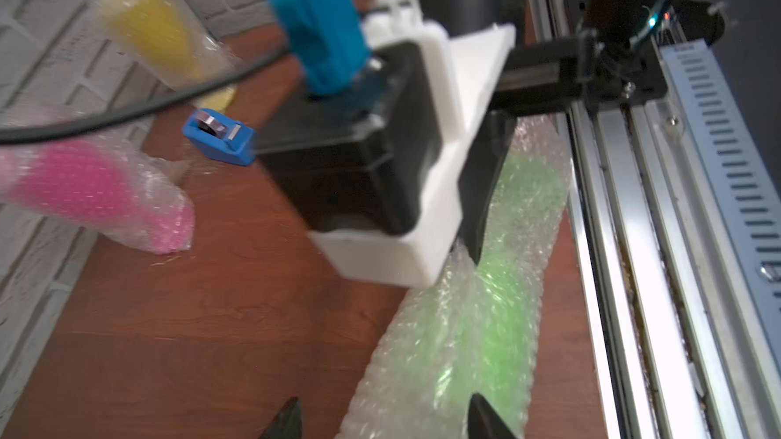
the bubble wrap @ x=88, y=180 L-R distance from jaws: left 0.334 meters
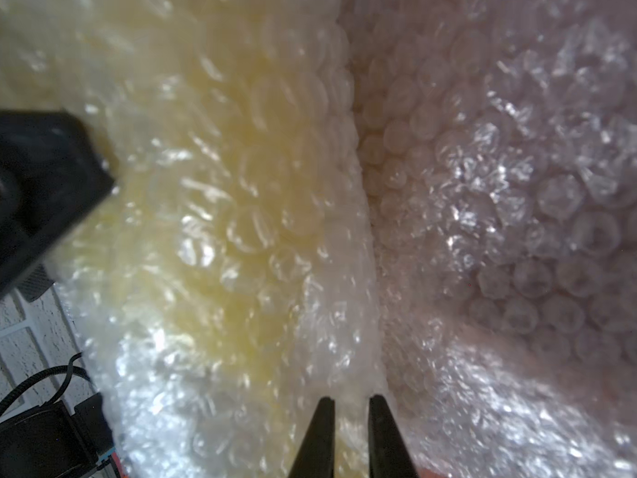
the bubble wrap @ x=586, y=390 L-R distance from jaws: right 0.067 meters
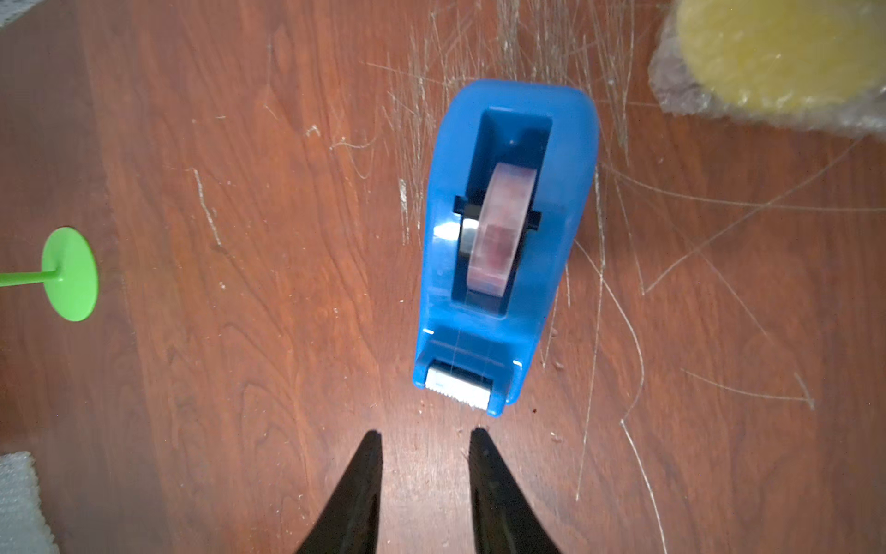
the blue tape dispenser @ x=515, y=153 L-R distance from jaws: right 0.030 meters
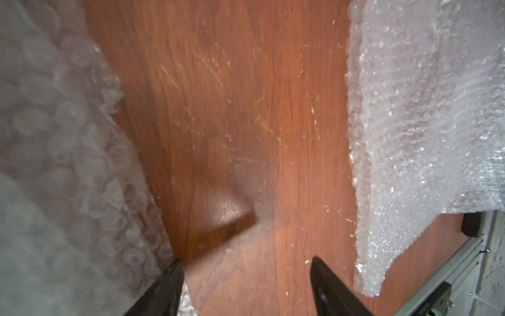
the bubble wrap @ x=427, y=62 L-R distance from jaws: right 0.148 meters
